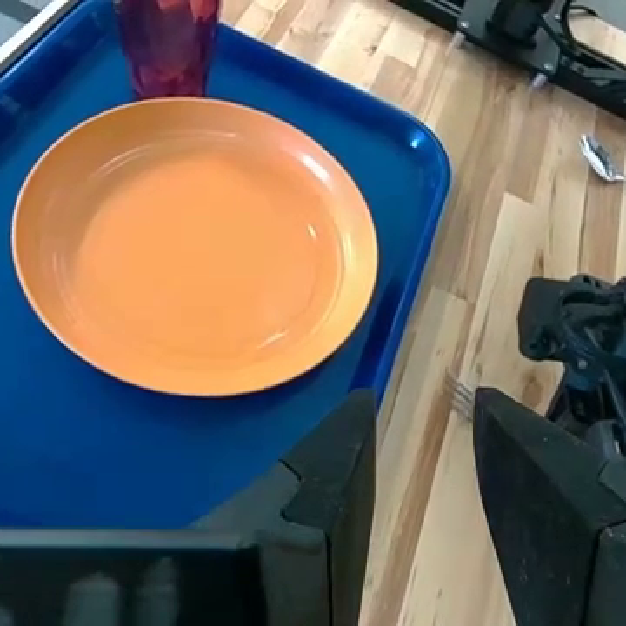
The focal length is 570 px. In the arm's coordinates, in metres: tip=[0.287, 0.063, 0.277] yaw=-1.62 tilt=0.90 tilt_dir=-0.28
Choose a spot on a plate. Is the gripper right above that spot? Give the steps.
Plate: pixel (195, 253)
Going straight down, the gripper lands at: (270, 569)
Offset right in the picture ~ -0.078 m
Offset up in the picture ~ 0.215 m
Picture right, in the arm's axes = (cos(yaw), sin(yaw)) = (cos(-1.62), sin(-1.62)) = (-0.049, -0.999)
Picture up, in the arm's axes = (-sin(yaw), cos(yaw)) = (0.999, -0.049)
Move = offset right * picture right + offset up * picture up = -0.078 * (-0.049, -0.999) + 0.215 * (0.999, -0.049) = (0.219, 0.067) m
New position = tip + move = (0.287, 0.063) + (0.219, 0.067) = (0.506, 0.130) m
Distance to move = sqrt(0.219**2 + 0.067**2) = 0.229 m
Lined up (within 0.02 m)? 0.229 >= 0.02, so no
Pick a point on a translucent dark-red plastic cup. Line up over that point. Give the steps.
Translucent dark-red plastic cup: pixel (176, 59)
Going straight down, the gripper lands at: (270, 569)
Offset right in the picture ~ -0.115 m
Offset up in the picture ~ 0.358 m
Picture right, in the arm's axes = (cos(yaw), sin(yaw)) = (cos(-1.62), sin(-1.62)) = (-0.049, -0.999)
Picture up, in the arm's axes = (-sin(yaw), cos(yaw)) = (0.999, -0.049)
Move = offset right * picture right + offset up * picture up = -0.115 * (-0.049, -0.999) + 0.358 * (0.999, -0.049) = (0.363, 0.097) m
New position = tip + move = (0.287, 0.063) + (0.363, 0.097) = (0.650, 0.160) m
Distance to move = sqrt(0.363**2 + 0.097**2) = 0.376 m
Lined up before the move (within 0.02 m)? 0.376 >= 0.02, so no
